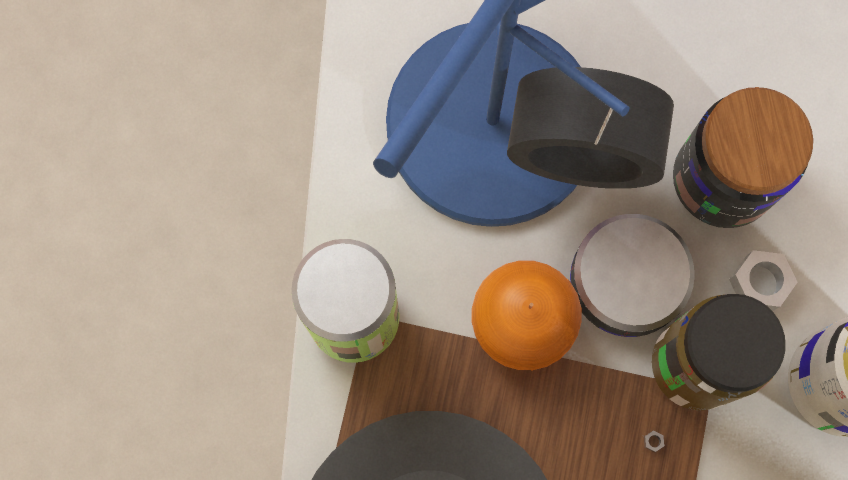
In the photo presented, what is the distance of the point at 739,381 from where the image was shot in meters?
0.794

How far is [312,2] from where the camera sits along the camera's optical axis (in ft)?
5.490

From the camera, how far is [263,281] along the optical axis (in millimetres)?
1596

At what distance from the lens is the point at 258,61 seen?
5.434 feet

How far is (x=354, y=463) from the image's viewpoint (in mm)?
892

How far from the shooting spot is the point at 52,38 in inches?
65.49

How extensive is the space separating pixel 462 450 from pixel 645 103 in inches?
10.77

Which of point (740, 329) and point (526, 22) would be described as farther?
point (526, 22)

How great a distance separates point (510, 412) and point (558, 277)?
0.109 m

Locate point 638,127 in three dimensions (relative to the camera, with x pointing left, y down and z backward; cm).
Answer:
(-13.4, -7.1, -80.4)

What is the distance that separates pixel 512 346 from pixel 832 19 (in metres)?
0.367

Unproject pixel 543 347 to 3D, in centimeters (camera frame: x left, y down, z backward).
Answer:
(-8.0, 7.2, -86.2)

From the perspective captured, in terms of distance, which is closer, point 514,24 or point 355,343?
point 514,24

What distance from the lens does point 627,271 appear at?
0.902 m

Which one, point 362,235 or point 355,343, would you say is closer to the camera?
point 355,343

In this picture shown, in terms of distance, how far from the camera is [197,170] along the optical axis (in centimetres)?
162.6

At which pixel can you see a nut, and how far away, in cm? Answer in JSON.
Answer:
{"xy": [774, 267], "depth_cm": 92.4}

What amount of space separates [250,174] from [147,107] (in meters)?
0.161
